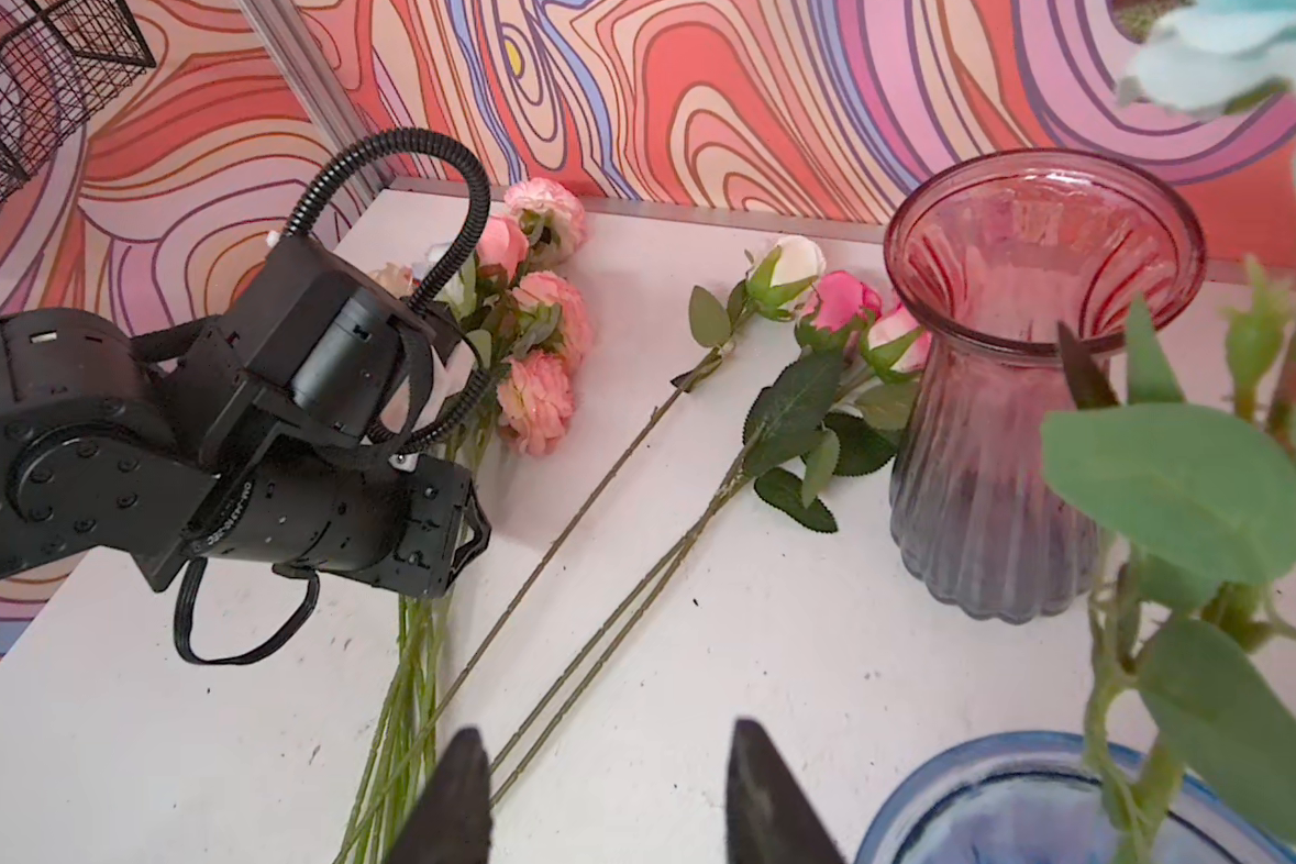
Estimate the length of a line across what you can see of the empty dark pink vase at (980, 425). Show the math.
Actual size ≈ 21.7 cm
Edges: (921, 581), (1084, 153)
Apparent size = √((1084 - 921)² + (581 - 153)²) = 458 px
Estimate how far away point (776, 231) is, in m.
0.634
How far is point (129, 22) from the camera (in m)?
0.521
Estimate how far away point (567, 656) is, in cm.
45.2
